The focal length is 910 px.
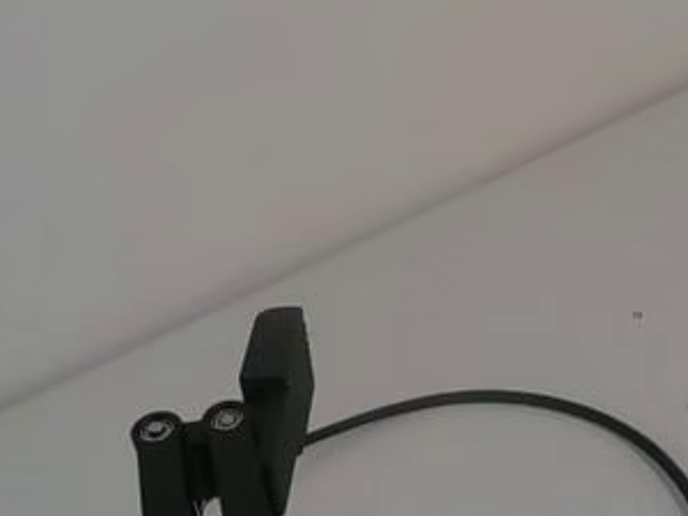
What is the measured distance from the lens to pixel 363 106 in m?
0.50

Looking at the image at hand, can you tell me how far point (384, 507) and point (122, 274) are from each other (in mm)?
194

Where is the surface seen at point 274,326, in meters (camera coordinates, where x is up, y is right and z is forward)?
(-0.012, -0.012, 0.166)

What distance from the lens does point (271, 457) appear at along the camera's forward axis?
147mm

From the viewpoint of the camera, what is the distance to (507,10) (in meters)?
0.52

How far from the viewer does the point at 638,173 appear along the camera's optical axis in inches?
20.02

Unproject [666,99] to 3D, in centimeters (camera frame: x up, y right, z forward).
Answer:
(10.8, 21.8, 58.9)

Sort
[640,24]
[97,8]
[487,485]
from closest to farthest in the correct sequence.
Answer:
1. [487,485]
2. [97,8]
3. [640,24]

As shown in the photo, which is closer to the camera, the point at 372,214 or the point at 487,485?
the point at 487,485

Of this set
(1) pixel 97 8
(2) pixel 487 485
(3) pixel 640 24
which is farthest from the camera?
(3) pixel 640 24

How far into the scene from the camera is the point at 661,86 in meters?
0.60

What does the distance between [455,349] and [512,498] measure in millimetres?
96

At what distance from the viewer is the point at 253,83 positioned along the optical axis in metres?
0.47

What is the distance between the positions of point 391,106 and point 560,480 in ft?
0.81

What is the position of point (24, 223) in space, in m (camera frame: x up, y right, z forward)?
(0.015, -0.144, 0.438)

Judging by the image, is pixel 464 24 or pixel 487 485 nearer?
pixel 487 485

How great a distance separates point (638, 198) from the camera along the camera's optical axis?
1.591 feet

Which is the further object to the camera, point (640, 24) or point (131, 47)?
point (640, 24)

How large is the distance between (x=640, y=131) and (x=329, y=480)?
322mm

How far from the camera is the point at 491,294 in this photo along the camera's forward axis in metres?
0.45

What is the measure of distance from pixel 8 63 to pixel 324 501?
0.762 ft

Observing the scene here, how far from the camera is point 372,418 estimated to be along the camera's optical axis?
38.7cm

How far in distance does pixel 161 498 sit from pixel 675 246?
357 millimetres
